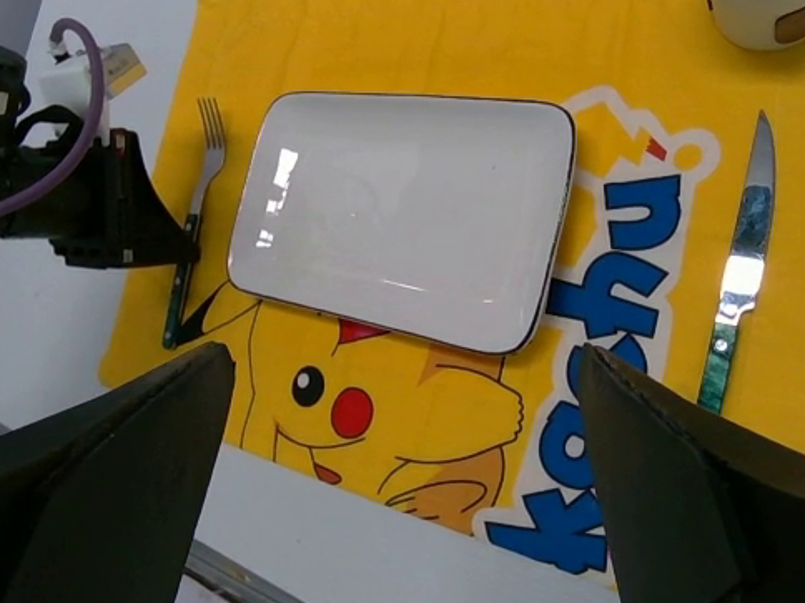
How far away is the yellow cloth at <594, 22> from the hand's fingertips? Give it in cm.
The yellow cloth at <594, 22> lies roughly 33.9 centimetres from the fingertips.
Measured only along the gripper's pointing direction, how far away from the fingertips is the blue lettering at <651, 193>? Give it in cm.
Ignoring sideways offset, the blue lettering at <651, 193> is ahead of the fingertips along the tool axis by 20.0 centimetres.
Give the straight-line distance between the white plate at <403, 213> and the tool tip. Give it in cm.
The distance separating the white plate at <403, 213> from the fingertips is 29.2 centimetres.
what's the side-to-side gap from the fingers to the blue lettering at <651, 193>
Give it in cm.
Lining my fingers up with the blue lettering at <651, 193> takes a sideways move of 13.3 centimetres to the right.
